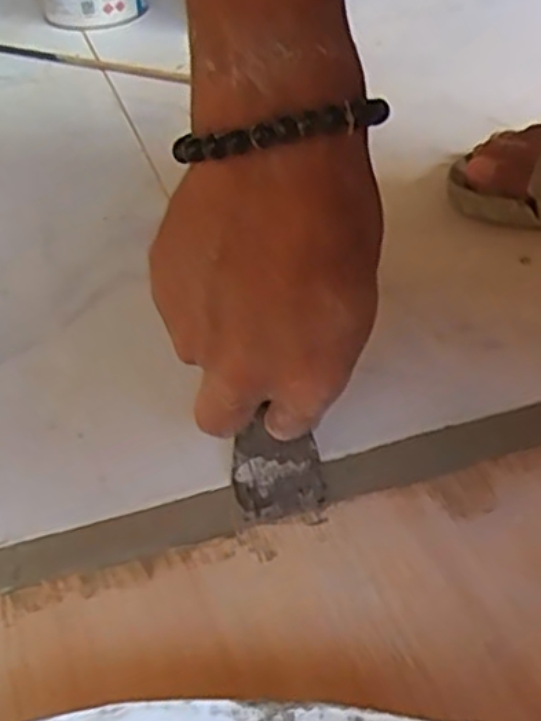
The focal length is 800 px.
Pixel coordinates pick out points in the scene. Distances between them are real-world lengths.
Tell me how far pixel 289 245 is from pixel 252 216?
1.5 centimetres

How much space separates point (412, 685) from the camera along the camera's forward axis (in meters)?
0.32

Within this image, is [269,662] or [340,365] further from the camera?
[269,662]

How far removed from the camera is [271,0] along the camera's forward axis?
0.797 ft

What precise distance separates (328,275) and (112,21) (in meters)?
0.64

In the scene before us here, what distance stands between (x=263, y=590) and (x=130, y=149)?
0.38 meters

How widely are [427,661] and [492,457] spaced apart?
0.12 metres

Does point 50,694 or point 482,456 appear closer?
point 50,694

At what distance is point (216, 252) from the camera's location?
25.8 cm

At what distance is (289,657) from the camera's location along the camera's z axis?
32.9 centimetres

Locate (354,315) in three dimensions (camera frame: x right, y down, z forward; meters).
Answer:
(0.027, -0.015, 0.267)

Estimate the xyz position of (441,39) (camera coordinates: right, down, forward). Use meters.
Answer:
(0.160, -0.303, 0.762)

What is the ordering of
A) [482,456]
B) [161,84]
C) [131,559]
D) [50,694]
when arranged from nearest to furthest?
[50,694], [131,559], [482,456], [161,84]

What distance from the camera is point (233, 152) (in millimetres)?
241

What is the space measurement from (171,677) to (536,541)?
0.561ft

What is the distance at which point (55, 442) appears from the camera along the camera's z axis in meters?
0.39

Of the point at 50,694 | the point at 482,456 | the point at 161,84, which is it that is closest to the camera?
the point at 50,694

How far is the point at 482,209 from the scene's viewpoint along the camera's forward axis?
51.0 cm

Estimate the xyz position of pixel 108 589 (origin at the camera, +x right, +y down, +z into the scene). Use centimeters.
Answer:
(-7.2, 10.0, 35.2)

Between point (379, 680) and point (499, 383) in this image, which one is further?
point (499, 383)

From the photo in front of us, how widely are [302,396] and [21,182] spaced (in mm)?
382

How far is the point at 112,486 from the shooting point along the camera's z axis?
36.6 centimetres

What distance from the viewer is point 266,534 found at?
0.38m
